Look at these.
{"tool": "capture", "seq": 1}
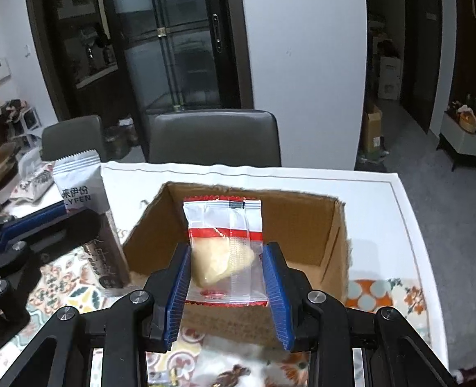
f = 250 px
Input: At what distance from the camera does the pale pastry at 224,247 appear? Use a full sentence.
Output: Measured from the camera, the pale pastry at 224,247 is 0.116 m away.
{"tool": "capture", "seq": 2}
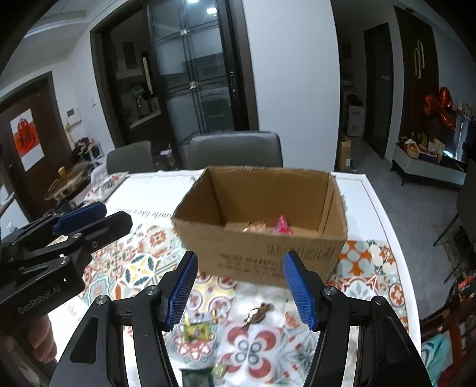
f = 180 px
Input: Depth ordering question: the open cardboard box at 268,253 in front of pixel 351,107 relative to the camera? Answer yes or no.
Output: yes
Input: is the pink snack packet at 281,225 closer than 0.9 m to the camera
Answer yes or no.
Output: yes
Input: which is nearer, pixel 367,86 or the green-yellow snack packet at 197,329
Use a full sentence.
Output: Of pixel 367,86 and the green-yellow snack packet at 197,329, the shallower in depth is the green-yellow snack packet at 197,329.
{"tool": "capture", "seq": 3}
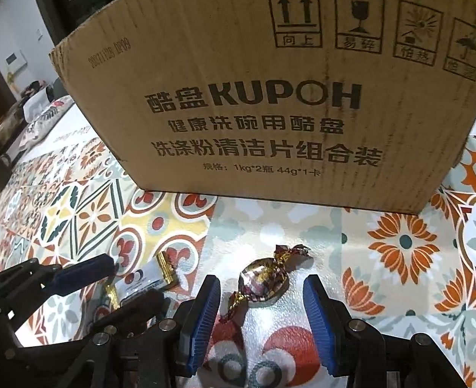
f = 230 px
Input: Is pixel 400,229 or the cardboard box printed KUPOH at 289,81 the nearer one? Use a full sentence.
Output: Of pixel 400,229 and the cardboard box printed KUPOH at 289,81, the one in front from the camera's view is the cardboard box printed KUPOH at 289,81.
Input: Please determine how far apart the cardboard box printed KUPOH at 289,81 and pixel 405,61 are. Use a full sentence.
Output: The cardboard box printed KUPOH at 289,81 and pixel 405,61 sit about 0.047 m from each other.
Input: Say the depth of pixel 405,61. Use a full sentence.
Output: From the viewpoint of this photo, pixel 405,61 is 0.058 m away.
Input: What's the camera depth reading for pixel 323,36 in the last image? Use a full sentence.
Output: Along the camera's viewing axis, pixel 323,36 in the last image is 0.064 m out.
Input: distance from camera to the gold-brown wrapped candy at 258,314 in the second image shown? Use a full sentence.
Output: The z-distance from the camera to the gold-brown wrapped candy at 258,314 in the second image shown is 0.251 m.
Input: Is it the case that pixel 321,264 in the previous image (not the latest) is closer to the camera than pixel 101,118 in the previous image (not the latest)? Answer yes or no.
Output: yes
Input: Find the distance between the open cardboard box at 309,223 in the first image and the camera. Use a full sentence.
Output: The distance from the camera to the open cardboard box at 309,223 in the first image is 0.315 m.
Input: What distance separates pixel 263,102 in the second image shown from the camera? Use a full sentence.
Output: The estimated depth of pixel 263,102 in the second image shown from the camera is 1.126 m.
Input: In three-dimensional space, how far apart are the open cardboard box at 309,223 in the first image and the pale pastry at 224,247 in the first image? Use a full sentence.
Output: The estimated distance from the pale pastry at 224,247 in the first image to the open cardboard box at 309,223 in the first image is 0.223 m.
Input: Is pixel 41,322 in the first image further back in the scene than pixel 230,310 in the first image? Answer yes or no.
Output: yes
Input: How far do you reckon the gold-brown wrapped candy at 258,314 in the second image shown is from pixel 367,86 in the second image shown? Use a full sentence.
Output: Taking depth into account, the gold-brown wrapped candy at 258,314 in the second image shown and pixel 367,86 in the second image shown are 3.592 m apart.
